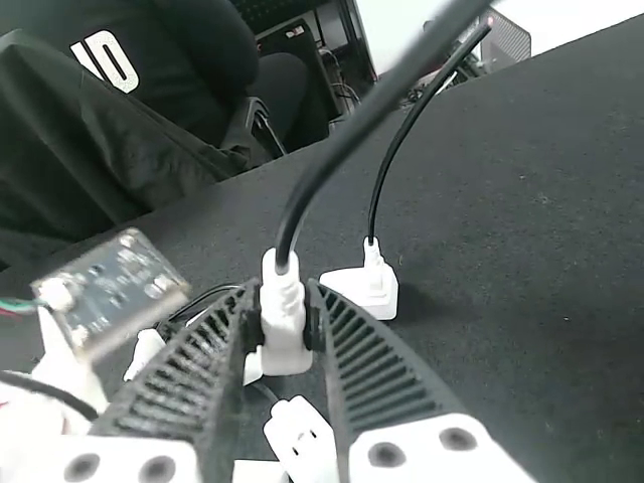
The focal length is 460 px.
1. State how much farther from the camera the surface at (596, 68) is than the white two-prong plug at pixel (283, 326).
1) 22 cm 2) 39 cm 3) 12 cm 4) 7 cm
1
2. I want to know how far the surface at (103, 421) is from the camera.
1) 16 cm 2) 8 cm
2
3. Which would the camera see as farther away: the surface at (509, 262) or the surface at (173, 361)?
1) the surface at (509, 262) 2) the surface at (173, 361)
1
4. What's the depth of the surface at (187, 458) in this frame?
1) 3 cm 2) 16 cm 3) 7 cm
3
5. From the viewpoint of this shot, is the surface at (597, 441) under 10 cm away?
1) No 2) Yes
1
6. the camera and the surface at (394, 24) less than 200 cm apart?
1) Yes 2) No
1
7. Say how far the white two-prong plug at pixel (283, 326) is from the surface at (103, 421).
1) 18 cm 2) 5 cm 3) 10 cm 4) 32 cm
2
